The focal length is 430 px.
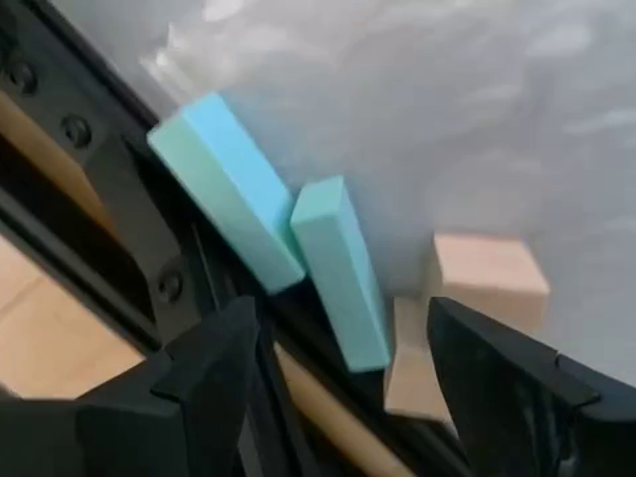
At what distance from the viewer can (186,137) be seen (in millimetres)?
117

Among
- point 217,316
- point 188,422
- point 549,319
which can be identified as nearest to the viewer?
point 188,422

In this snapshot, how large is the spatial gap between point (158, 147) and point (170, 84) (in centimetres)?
3.3

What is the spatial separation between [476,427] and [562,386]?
2.4cm

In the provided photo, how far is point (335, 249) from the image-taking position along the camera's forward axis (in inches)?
5.12

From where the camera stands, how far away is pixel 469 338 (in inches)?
3.30

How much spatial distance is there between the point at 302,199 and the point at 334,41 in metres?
0.05

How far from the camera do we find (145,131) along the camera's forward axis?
0.441 ft

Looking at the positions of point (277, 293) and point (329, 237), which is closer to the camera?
point (329, 237)

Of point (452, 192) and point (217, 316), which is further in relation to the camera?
point (452, 192)

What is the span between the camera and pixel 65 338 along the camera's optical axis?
20.7 centimetres

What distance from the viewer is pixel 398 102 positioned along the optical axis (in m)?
0.14

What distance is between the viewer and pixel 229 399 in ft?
0.27

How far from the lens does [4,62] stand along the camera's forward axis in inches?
4.59

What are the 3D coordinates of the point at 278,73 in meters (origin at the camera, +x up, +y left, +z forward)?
(0.052, 0.013, 0.135)

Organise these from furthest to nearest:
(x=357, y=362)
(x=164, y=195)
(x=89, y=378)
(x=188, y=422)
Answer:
(x=89, y=378)
(x=357, y=362)
(x=164, y=195)
(x=188, y=422)

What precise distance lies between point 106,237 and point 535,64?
16.1 centimetres

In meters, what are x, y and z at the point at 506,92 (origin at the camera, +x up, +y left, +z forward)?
(0.044, -0.057, 0.134)

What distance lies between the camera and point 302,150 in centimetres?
14.7

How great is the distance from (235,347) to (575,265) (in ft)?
0.44

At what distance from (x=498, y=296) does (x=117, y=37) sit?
0.471 feet

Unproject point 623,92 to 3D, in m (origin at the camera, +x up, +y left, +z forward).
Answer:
(0.043, -0.090, 0.132)

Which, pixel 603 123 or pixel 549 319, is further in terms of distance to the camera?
pixel 549 319
